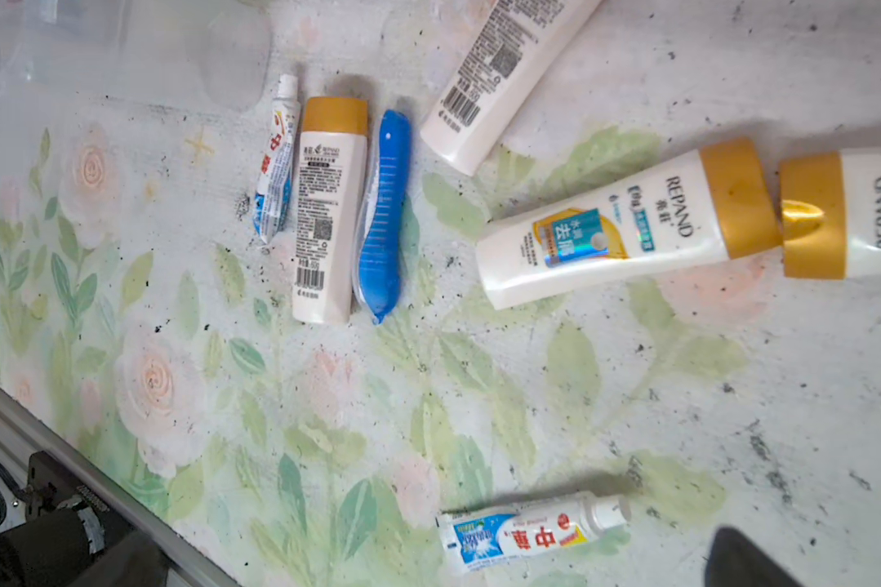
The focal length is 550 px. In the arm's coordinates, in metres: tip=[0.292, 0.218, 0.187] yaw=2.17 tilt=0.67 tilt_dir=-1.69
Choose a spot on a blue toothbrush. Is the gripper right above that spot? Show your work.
Blue toothbrush: pixel (391, 152)
Spot straight below the gripper: (635, 349)
Error right in the picture ≈ -0.124 m
Error up in the picture ≈ 0.087 m
Picture right, in the arm's axes = (cos(yaw), sin(yaw)) = (cos(2.17), sin(2.17)) = (-0.564, 0.826)
Picture up, in the arm's axes = (-sin(yaw), cos(yaw)) = (-0.826, -0.564)
Move = error right * picture right + error up * picture up = -0.124 * (-0.564, 0.826) + 0.087 * (-0.826, -0.564) = (-0.002, -0.151) m
Target = tip + move = (0.292, 0.218) + (-0.002, -0.151) = (0.290, 0.067) m
Length of the move = sqrt((-0.002)^2 + (-0.151)^2) = 0.151 m
Lined up (within 0.02 m)? 0.151 >= 0.02, so no
